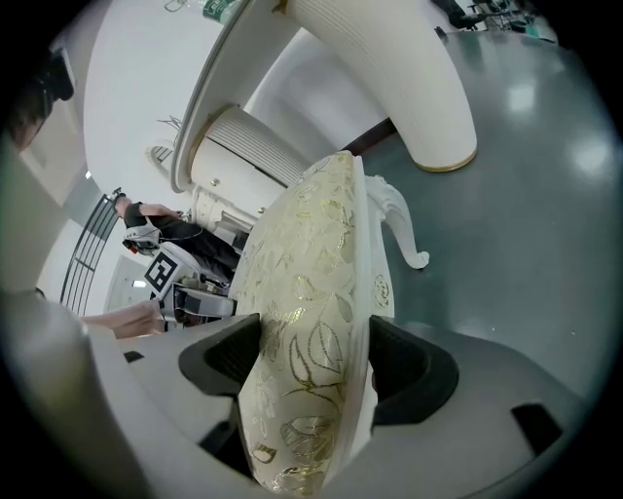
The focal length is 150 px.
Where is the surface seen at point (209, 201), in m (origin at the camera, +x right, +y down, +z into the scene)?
(-0.676, -0.271, 0.830)

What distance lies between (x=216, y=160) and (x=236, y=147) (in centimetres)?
8.3

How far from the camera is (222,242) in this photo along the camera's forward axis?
121.2 centimetres

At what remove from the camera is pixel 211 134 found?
0.380 metres

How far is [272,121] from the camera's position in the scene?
71.6cm

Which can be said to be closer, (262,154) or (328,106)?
(262,154)

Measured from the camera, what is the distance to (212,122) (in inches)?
14.40

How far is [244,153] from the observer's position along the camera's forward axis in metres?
0.453

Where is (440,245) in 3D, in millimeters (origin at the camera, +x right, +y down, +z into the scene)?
(371, 7, 350)

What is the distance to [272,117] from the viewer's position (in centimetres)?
69.3

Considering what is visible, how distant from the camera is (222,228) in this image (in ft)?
5.422

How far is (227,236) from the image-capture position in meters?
1.713

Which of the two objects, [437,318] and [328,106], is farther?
[328,106]

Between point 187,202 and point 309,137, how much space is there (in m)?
1.517

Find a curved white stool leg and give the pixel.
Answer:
(403, 228)

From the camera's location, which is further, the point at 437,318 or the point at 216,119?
the point at 216,119

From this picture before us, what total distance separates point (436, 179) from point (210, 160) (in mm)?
814

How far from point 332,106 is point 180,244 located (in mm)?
1406
